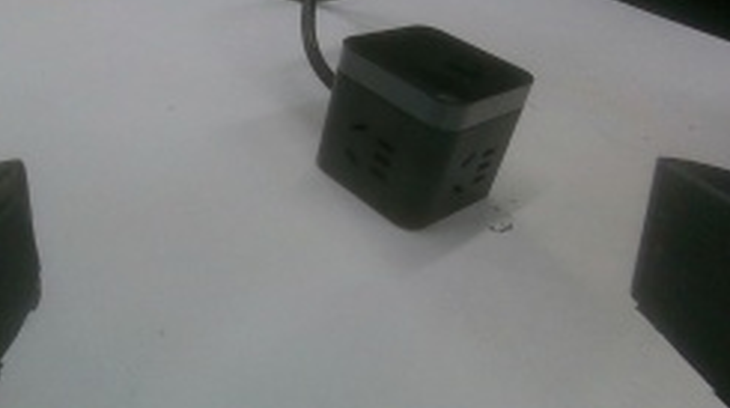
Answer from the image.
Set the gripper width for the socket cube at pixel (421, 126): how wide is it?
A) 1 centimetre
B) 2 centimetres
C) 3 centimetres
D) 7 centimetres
D) 7 centimetres
